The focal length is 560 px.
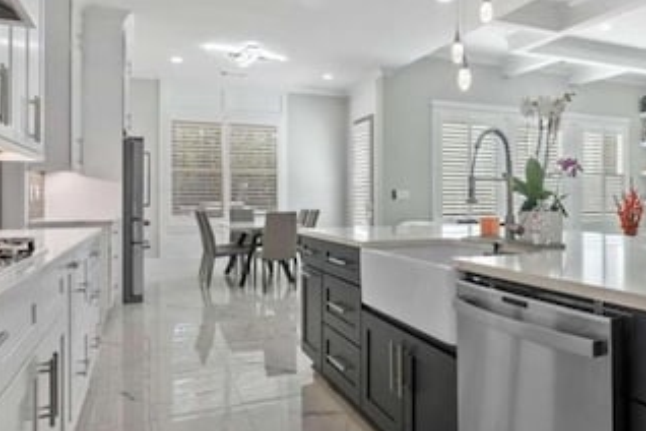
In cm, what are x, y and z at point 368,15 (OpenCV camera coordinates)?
(46, -188, 519)

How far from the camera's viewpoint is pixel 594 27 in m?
5.30

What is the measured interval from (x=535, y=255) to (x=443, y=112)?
5939mm

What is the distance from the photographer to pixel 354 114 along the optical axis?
8.51 metres

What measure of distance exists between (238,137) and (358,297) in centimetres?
643

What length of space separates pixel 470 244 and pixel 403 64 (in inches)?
195

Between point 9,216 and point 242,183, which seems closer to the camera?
point 9,216

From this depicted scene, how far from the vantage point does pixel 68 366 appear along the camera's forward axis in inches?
88.8

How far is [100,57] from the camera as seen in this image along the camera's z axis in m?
5.48

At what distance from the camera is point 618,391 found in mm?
1072

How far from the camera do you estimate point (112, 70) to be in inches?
215

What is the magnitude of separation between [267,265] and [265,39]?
272 centimetres

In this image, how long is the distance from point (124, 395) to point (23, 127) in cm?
147

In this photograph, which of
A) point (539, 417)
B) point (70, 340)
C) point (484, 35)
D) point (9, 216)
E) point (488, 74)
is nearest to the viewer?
point (539, 417)

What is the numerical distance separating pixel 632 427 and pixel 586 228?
7.82 meters

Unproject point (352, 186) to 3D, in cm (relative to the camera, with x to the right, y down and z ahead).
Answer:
(53, -48, 879)

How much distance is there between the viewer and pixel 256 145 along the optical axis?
28.5ft

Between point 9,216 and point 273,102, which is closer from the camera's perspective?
point 9,216

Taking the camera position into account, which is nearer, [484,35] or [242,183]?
[484,35]

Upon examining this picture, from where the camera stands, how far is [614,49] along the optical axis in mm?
6395

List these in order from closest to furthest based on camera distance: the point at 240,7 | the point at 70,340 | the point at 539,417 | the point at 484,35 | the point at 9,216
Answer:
the point at 539,417
the point at 70,340
the point at 9,216
the point at 240,7
the point at 484,35

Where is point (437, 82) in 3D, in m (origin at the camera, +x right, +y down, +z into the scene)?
(1.60, -1.82, 7.39)

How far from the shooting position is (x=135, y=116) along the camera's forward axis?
27.1 feet
